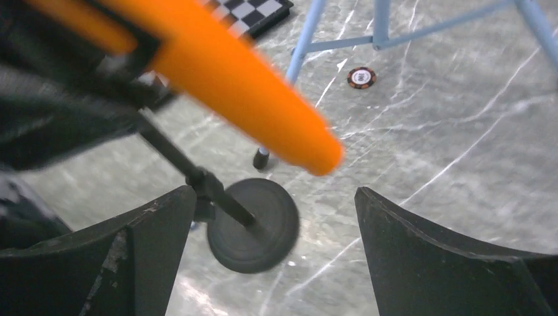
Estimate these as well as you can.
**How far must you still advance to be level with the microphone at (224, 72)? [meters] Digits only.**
0.006

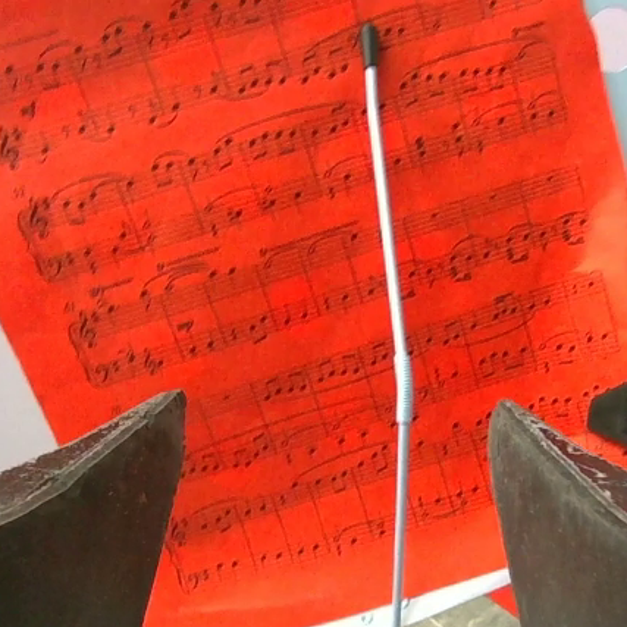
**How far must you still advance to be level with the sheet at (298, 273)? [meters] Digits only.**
0.066

